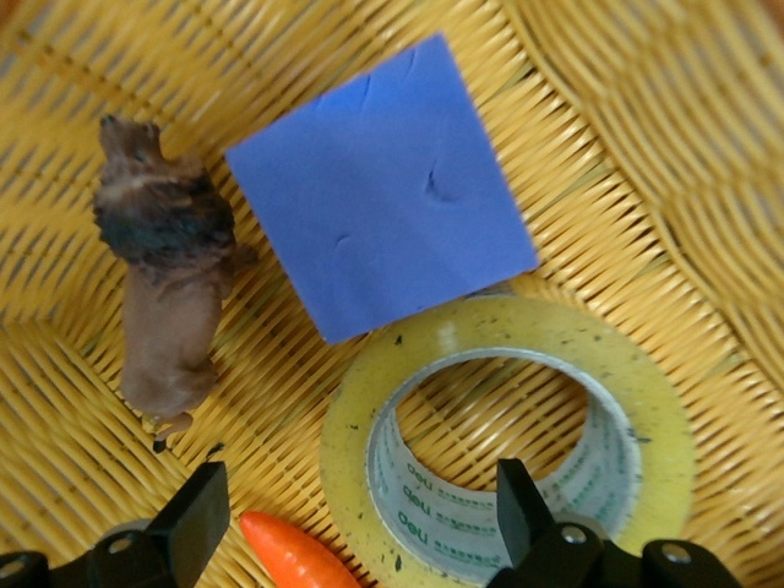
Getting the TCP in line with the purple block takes 0.006 m to the right and 0.090 m up.
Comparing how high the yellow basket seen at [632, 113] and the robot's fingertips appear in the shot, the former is higher.
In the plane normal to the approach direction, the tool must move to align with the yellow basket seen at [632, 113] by 0.081 m to the right and 0.116 m up.
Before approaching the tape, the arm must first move 0.020 m to the right and 0.022 m down.
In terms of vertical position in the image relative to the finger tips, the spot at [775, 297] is further up.
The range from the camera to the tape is 0.165 m.
